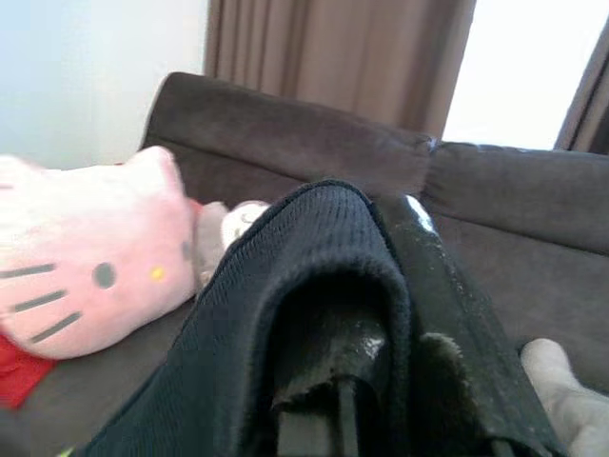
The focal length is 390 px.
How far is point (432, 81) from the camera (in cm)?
111.3
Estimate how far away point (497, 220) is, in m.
0.89
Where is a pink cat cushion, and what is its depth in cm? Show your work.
Position in the image: (96, 238)
Edge pixels: (93, 166), (98, 349)
Apparent size = sqrt((98 - 93)**2 + (349 - 166)**2) = 183 px
True size ~ 32.5 cm
Depth = focal length * true size / apparent size = 390 * 32.5 / 183 = 69.3 cm
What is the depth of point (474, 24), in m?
1.05
